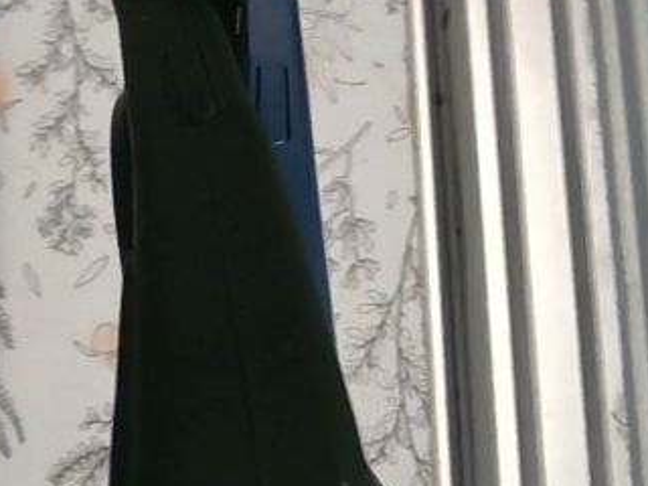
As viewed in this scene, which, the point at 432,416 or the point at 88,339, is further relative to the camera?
the point at 432,416

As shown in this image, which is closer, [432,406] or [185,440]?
[185,440]

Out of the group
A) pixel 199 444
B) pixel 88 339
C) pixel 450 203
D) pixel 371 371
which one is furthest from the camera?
pixel 450 203

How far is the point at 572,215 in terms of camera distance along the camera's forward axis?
0.352 metres

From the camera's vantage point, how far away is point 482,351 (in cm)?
33.0

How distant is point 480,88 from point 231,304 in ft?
0.944

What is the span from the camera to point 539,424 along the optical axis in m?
0.336

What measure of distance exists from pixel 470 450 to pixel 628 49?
175 mm

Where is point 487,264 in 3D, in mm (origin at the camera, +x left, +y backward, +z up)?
(-59, -333, -7)

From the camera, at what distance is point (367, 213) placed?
317 mm

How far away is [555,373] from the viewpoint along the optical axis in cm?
34.1

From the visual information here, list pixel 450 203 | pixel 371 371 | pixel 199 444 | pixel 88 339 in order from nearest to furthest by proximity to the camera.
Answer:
pixel 199 444 < pixel 88 339 < pixel 371 371 < pixel 450 203

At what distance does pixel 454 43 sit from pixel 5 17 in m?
0.167

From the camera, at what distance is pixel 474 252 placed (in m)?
0.333

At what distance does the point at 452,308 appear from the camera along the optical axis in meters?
0.328

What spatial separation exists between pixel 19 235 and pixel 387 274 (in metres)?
0.129

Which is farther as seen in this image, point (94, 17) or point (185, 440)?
point (94, 17)

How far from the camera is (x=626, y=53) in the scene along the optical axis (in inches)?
14.47

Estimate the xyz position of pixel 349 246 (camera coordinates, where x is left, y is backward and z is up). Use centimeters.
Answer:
(-0.8, -31.3, -0.1)

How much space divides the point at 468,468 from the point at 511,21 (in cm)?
17.0

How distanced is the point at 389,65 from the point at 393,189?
4.6 centimetres

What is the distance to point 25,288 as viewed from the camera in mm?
266

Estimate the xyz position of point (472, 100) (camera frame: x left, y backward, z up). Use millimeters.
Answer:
(-56, -337, 54)
